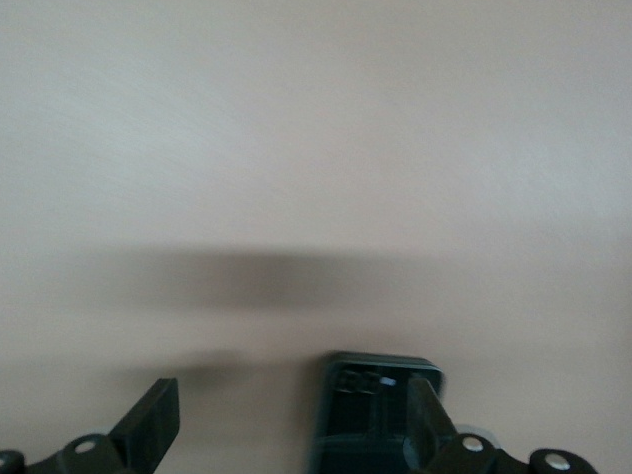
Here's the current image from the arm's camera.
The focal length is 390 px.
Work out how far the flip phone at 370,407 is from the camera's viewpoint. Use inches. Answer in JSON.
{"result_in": 8.0}
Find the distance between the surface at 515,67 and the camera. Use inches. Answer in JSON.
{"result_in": 9.1}
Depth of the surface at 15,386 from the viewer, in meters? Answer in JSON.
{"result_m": 0.183}
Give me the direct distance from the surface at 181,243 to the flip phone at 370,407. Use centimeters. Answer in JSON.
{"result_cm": 13.0}
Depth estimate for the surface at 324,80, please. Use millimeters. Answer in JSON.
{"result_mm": 204}
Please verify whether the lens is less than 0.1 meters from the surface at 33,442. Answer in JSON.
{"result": false}
